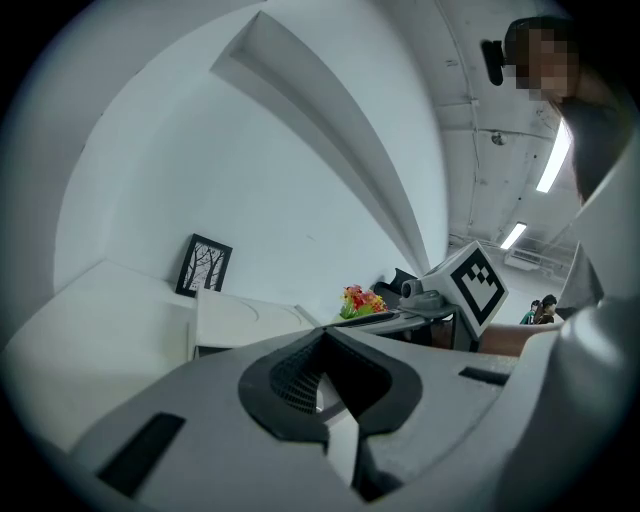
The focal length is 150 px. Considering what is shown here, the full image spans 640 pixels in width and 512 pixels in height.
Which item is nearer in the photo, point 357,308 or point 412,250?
point 357,308

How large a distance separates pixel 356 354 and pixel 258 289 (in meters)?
0.47

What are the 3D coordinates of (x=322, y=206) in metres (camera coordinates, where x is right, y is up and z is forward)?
(0.004, 0.194, 0.586)

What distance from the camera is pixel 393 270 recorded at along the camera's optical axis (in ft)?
4.20

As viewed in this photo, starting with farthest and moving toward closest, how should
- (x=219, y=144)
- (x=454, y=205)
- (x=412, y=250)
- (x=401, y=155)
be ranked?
(x=454, y=205), (x=412, y=250), (x=401, y=155), (x=219, y=144)

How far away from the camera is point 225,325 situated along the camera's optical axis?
0.18 metres

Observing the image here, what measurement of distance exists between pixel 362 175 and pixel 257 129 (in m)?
0.54

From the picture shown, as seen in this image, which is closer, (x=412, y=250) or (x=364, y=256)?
(x=364, y=256)

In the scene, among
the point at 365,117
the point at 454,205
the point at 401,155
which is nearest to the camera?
the point at 365,117

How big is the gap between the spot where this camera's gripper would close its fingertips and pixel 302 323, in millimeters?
228

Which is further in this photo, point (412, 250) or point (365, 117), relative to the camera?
point (412, 250)

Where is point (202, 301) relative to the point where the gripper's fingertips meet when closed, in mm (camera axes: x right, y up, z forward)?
(-191, -18, 82)

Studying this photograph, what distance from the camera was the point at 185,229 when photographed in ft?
1.00

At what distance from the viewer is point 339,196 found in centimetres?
63.6

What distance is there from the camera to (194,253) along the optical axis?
31.5 cm

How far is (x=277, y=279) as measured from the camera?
520 mm

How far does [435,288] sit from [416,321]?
4.3 cm

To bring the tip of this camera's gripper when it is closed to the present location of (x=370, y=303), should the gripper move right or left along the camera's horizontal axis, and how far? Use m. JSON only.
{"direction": "right", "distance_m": 0.139}

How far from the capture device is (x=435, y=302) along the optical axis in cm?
11.4

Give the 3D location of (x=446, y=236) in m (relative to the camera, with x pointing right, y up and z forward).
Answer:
(2.873, 0.425, 2.886)

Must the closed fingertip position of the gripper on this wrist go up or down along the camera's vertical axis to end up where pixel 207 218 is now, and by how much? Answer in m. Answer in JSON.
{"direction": "up", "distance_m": 0.149}

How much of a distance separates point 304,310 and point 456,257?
33.3 cm

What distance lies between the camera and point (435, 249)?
1.93 meters

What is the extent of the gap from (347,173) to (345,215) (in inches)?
7.68

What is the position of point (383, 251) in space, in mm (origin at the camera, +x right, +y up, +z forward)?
(448, 25, 1047)

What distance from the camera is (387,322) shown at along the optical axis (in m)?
0.12

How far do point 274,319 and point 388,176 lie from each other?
0.78 metres
